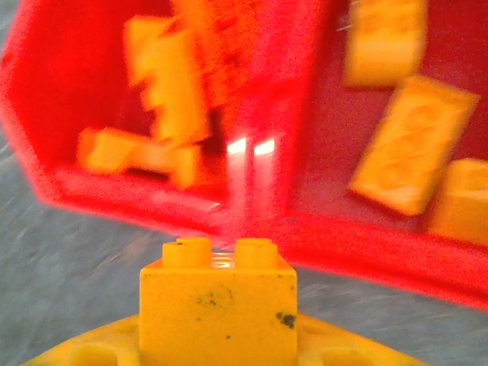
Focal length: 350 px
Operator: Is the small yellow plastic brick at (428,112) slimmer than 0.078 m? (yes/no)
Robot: yes
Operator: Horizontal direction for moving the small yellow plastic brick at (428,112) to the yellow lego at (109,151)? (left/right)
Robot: left
